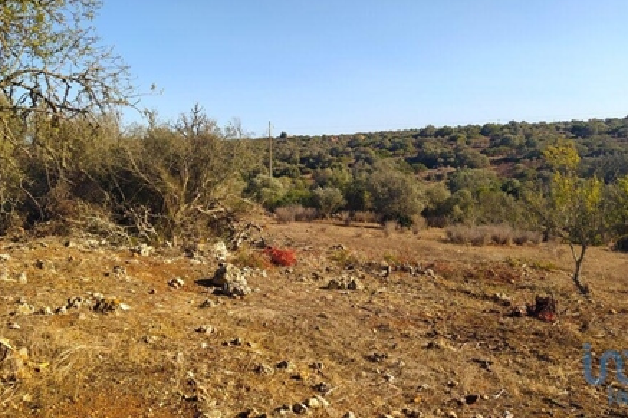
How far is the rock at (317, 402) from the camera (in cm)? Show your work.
Endpoints: (305, 403), (328, 402)
Real size ~ 18.9 cm
Size in the image = sqrt((328 - 305)**2 + (403 - 402)**2) = 23 px
Focal length ~ 490 px
Distance = focal length * real size / size in the image = 490 * 18.9 / 23 = 402.7 cm
